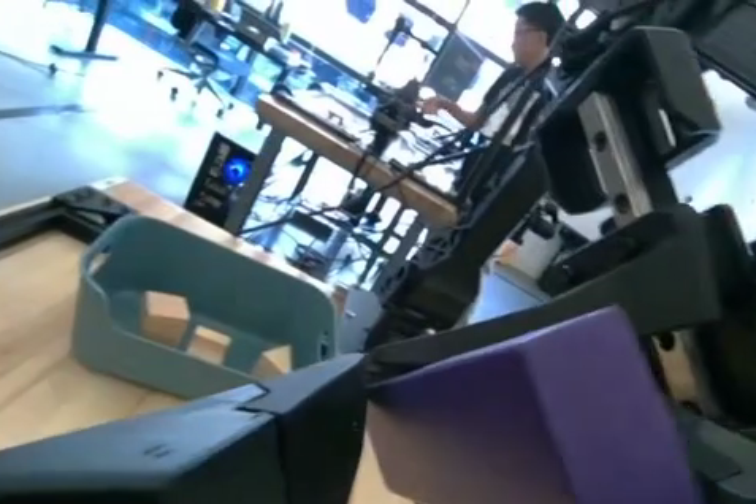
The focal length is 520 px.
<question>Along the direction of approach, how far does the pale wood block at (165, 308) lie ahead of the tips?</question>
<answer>269 millimetres</answer>
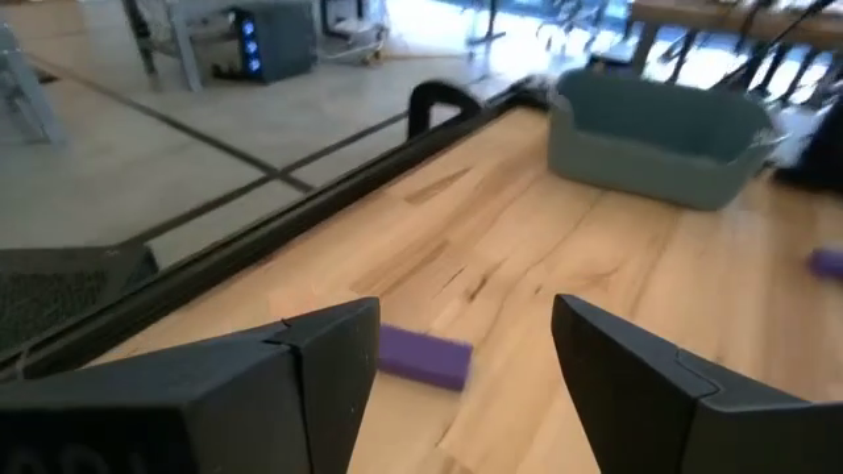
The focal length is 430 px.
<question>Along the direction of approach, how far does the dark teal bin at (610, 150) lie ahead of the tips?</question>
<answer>308 millimetres</answer>
